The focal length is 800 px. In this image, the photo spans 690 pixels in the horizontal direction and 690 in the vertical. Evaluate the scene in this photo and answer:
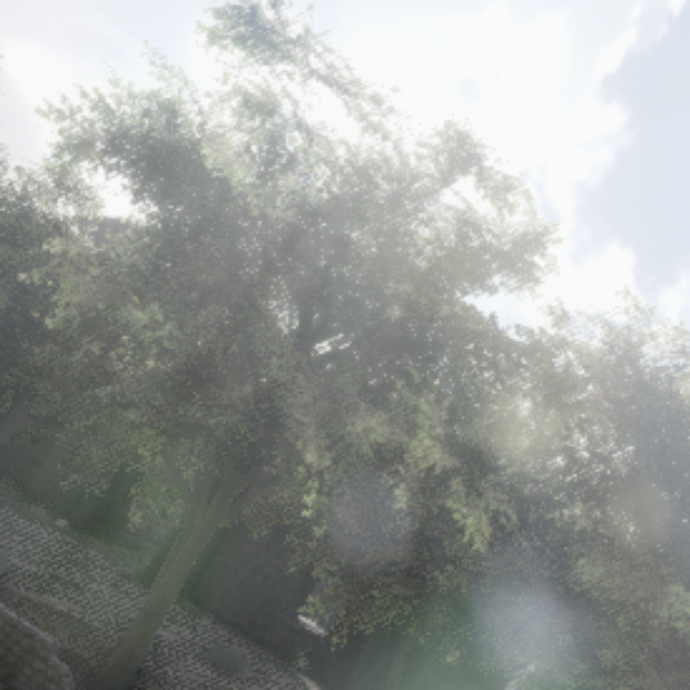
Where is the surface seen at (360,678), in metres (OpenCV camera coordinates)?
(0.39, 10.25, 23.69)

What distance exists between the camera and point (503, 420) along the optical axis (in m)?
16.6

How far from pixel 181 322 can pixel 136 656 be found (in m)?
6.10

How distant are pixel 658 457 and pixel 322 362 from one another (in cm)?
660

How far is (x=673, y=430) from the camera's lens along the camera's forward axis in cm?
1184

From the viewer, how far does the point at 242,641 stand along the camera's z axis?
27.0m

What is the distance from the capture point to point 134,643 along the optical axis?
15.1m

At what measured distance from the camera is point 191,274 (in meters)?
14.8

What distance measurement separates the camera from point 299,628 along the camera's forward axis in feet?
94.3

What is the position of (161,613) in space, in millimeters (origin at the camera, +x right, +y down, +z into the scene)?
(-3323, 5059, 15300)

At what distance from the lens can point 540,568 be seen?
47.7ft

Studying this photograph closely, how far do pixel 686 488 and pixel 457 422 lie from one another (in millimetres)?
3902

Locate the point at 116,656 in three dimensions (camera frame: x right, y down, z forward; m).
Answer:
(-4.08, 5.75, 15.04)

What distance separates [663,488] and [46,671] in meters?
10.5

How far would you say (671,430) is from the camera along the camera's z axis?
41.1ft

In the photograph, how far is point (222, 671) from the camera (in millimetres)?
20096
